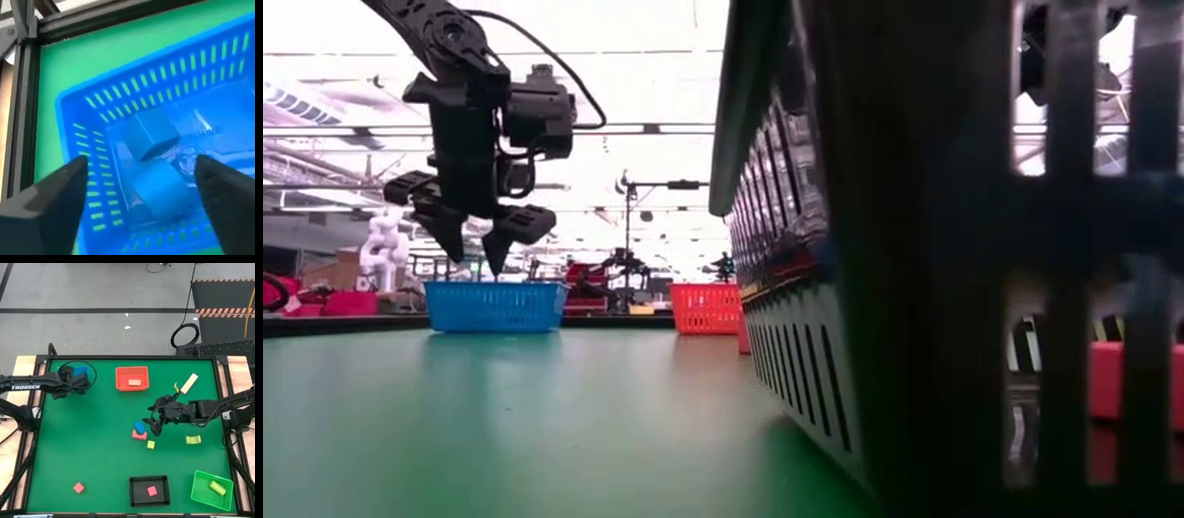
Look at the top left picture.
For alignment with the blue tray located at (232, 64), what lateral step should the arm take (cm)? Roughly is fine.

7cm to the right to line up with the blue tray located at (232, 64).

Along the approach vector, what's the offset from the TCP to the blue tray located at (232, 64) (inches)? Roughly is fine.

Around 3in forward.

